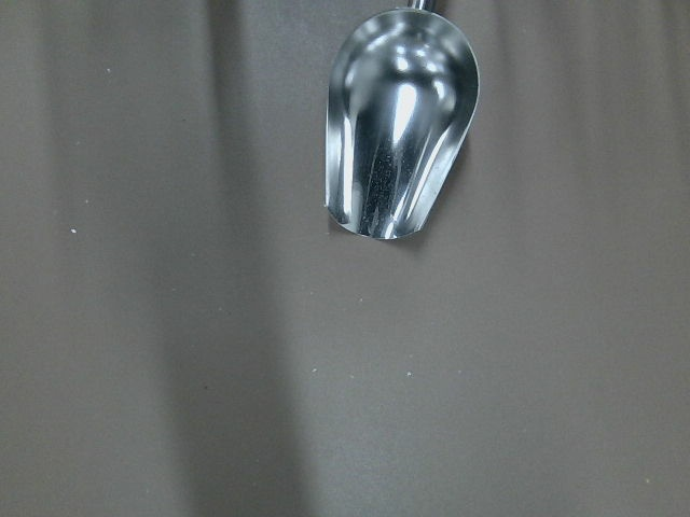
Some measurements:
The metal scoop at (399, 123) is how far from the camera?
Approx. 33.0 cm
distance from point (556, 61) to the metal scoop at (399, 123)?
Approx. 12.7 cm
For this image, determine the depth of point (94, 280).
Approx. 35.6 cm
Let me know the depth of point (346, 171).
Approx. 34.0 cm
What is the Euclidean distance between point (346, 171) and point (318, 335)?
Approx. 11.7 cm
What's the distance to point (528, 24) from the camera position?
Approx. 35.3 cm
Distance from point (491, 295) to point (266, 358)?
Approx. 16.6 cm
